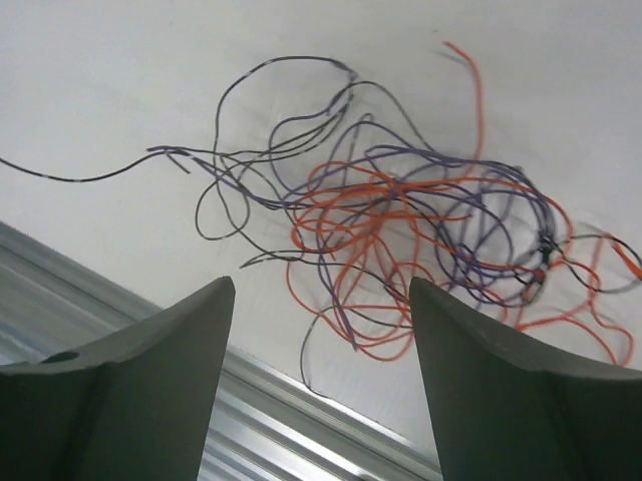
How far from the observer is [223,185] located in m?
0.299

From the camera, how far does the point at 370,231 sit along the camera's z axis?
0.912 feet

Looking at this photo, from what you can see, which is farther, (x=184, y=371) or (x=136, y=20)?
(x=136, y=20)

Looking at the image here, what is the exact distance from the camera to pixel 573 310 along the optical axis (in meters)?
0.256

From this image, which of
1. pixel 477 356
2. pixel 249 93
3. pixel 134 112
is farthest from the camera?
pixel 134 112

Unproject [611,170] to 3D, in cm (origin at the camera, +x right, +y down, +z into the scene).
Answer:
(18.0, -4.4, 24.5)

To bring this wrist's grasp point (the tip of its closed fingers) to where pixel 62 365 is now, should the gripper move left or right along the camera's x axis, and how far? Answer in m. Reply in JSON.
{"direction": "left", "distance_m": 0.045}

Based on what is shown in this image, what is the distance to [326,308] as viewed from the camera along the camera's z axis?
0.295 metres

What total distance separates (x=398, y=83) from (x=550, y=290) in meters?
0.171

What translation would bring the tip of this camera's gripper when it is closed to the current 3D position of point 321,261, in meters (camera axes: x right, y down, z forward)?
(-0.001, -0.003, 0.140)

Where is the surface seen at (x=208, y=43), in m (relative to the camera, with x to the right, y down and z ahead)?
(-0.087, -0.146, 0.289)

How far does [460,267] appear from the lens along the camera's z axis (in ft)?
0.876

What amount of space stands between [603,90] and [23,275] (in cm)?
48.4

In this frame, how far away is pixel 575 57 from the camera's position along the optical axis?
243 mm

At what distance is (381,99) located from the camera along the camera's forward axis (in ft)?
0.880

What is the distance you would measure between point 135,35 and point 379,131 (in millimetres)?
204

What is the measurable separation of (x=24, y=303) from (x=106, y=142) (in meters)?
0.180

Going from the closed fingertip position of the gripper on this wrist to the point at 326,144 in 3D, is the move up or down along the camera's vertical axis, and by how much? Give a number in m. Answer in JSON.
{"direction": "up", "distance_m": 0.086}

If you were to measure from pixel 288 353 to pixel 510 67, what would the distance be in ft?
0.834

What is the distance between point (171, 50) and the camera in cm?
29.6

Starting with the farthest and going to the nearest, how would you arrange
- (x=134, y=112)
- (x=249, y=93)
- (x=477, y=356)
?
(x=134, y=112)
(x=249, y=93)
(x=477, y=356)

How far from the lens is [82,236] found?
13.23 inches

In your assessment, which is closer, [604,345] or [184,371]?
[184,371]

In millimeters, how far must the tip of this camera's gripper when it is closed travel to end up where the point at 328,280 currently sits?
142

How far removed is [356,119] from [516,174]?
0.112 metres

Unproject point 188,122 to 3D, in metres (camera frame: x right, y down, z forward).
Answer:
(-0.105, -0.091, 0.299)

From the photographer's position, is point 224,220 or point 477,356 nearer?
point 477,356
